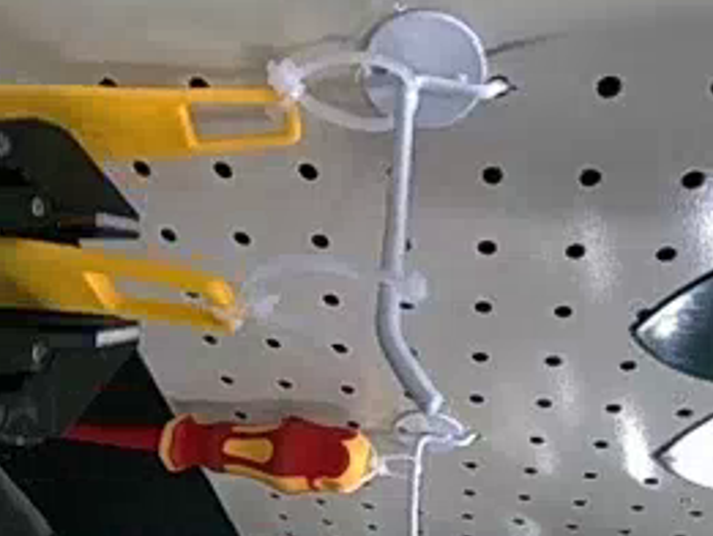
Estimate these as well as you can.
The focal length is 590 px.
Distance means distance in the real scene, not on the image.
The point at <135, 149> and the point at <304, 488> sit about 0.167 m from each other.
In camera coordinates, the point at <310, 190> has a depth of 0.198 m.
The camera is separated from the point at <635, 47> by 0.150 m.
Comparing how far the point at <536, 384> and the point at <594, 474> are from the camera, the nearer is the point at <536, 384>.
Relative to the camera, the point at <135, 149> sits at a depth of 0.174 m.
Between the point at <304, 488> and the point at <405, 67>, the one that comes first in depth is the point at <405, 67>.
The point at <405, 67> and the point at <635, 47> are 0.059 m apart.
